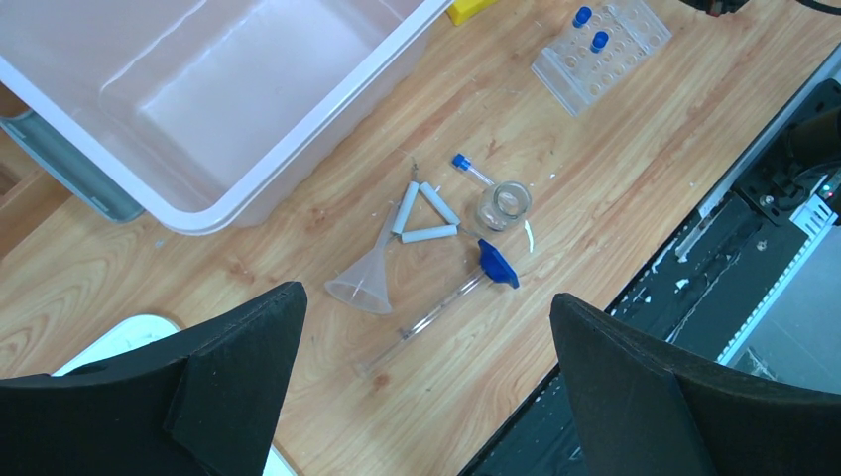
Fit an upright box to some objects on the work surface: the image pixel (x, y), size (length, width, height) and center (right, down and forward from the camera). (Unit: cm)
clear plastic funnel: [363, 286]; [9.9, 5.8, 5.4]; [-3.3, 2.5, 39.8] cm
small glass jar: [503, 205]; [4.2, 3.9, 7.8]; [6.9, -2.5, 40.3] cm

